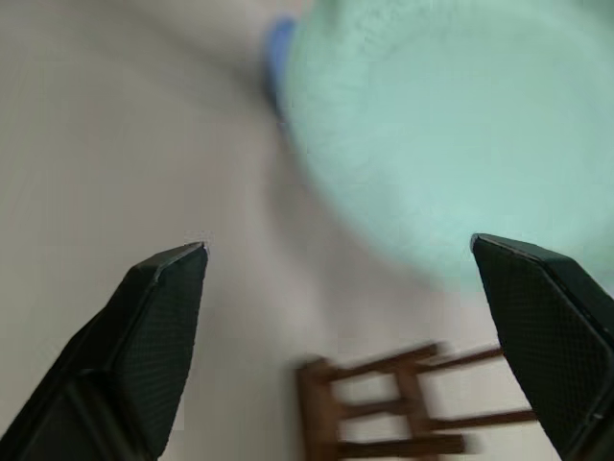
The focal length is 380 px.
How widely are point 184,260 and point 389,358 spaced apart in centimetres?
13.9

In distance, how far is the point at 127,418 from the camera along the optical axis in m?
0.062

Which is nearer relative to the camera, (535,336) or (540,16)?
(535,336)

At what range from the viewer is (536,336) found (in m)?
0.075

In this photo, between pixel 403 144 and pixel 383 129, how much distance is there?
0.012 metres

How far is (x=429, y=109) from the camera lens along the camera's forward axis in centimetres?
18.9

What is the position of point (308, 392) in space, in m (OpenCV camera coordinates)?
(0.003, 0.089, 0.207)

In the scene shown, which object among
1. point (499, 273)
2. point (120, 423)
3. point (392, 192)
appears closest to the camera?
point (120, 423)

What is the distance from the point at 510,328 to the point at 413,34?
0.159m

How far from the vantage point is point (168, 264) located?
78mm

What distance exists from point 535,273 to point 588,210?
147mm

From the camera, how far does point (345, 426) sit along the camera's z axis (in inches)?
8.74

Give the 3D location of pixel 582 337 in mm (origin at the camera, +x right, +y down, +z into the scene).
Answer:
(46, 18, 61)

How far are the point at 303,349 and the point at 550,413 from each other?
0.176m

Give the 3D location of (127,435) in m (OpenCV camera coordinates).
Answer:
(-0.030, 0.035, 0.064)

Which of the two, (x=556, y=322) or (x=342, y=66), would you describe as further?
(x=342, y=66)

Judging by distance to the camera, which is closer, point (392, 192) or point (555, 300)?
point (555, 300)

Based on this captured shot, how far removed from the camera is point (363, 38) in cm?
18.4

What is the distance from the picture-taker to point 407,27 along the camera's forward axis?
0.187 meters

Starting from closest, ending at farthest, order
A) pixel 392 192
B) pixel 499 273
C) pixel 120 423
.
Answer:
pixel 120 423 < pixel 499 273 < pixel 392 192

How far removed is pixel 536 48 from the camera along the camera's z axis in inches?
7.72

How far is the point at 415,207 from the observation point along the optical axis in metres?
0.178

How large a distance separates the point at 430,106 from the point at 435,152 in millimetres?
24
